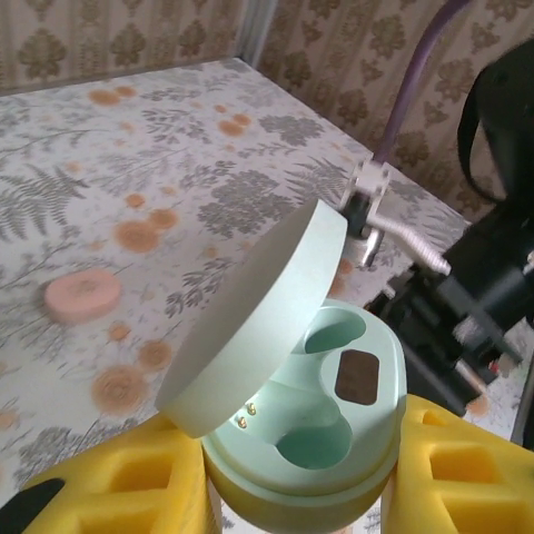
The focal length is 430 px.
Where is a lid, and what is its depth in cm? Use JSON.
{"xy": [263, 308], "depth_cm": 6.5}
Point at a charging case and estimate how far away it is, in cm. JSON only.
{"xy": [323, 439], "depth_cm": 7.8}
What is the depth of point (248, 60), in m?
0.899
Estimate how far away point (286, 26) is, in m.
0.839
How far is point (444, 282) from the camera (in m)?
0.205
